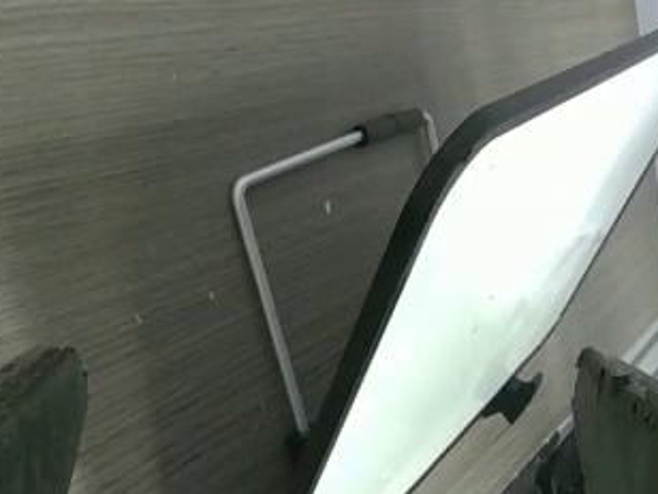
<question>Distance from the surface at x=122, y=471 to the surface at x=483, y=212? Measure in cm. Don't use digits.</question>
<answer>Fifteen centimetres.</answer>
<question>Need the closer of the surface at x=453, y=101 and the surface at x=646, y=291 to the camera.</question>
<answer>The surface at x=453, y=101.</answer>
<question>How far is the surface at x=646, y=291 from the surface at x=453, y=101? Measure in cm. Don't use digits.</question>
<answer>Thirty-six centimetres.</answer>
<question>Tell me the distance from the viewpoint to the surface at x=483, y=212. Measure in cm. Don't use digits.</question>
<answer>Nineteen centimetres.</answer>
